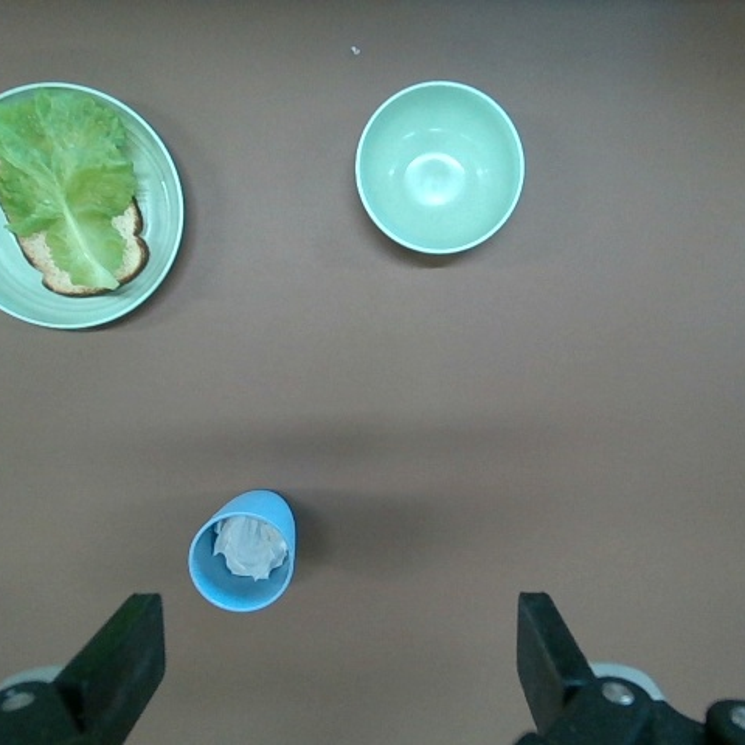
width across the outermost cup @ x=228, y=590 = 8.8cm
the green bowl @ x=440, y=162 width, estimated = 13.5cm
